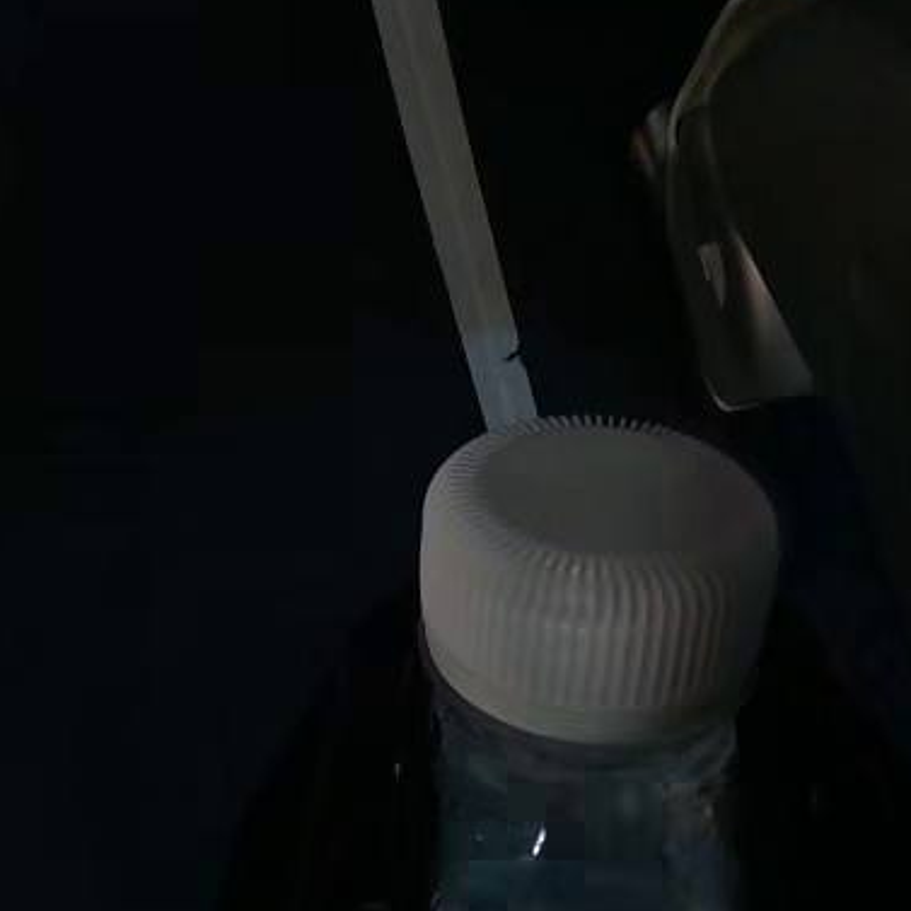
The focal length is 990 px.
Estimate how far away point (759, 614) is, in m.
0.072
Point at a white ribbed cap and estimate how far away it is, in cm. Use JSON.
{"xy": [595, 549], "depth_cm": 6.9}
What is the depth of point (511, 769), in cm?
7.3
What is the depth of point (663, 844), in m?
0.073
